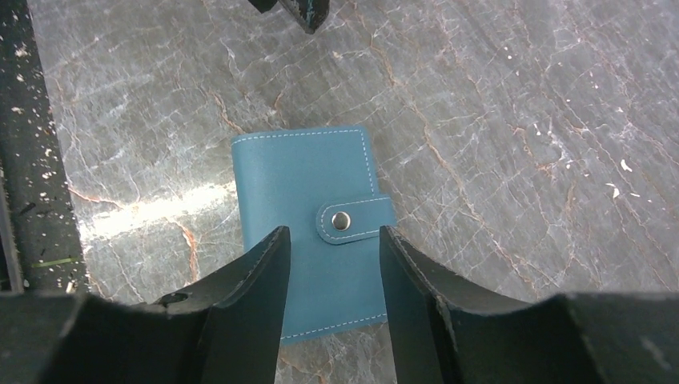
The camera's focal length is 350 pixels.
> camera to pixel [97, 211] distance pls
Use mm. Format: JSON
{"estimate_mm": 170}
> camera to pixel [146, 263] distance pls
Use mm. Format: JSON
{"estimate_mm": 170}
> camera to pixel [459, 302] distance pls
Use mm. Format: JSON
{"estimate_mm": 71}
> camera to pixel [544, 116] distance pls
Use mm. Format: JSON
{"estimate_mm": 248}
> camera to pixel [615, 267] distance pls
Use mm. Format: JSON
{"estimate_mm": 232}
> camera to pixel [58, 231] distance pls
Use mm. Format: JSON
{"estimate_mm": 172}
